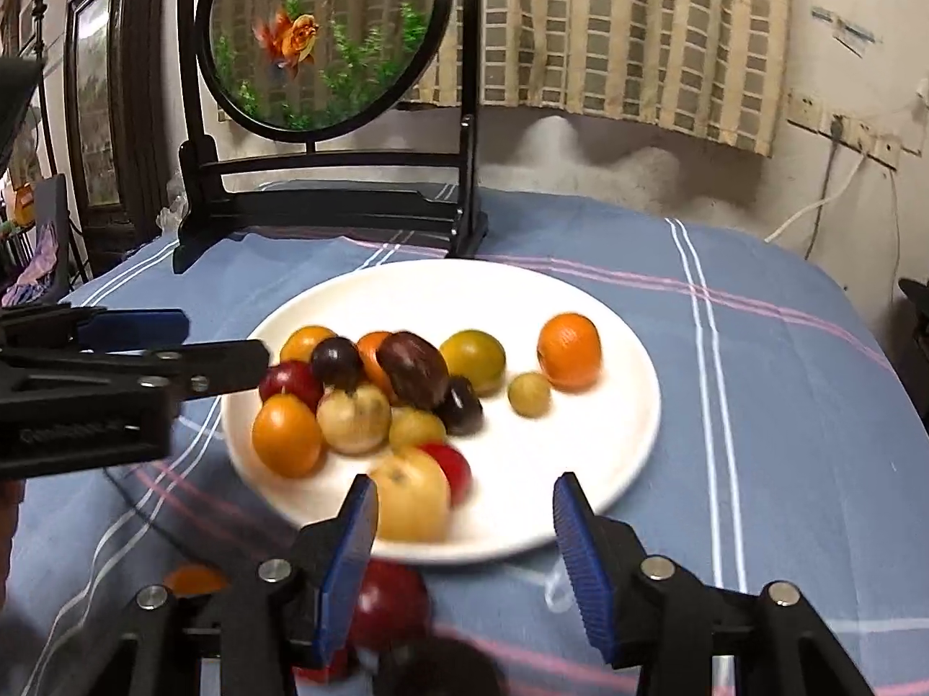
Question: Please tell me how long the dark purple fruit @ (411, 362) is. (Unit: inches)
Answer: Looks like 1.6 in.

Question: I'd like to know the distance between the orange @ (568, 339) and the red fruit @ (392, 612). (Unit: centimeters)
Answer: Somewhere around 17.7 cm.

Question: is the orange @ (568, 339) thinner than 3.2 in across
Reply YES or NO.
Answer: YES

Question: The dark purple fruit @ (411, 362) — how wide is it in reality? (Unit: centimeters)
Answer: Best guess: 2.8 cm.

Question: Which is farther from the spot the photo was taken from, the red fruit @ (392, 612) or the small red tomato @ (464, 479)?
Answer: The small red tomato lies farther out.

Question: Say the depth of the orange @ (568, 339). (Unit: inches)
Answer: The camera is 10.0 in from the orange @ (568, 339).

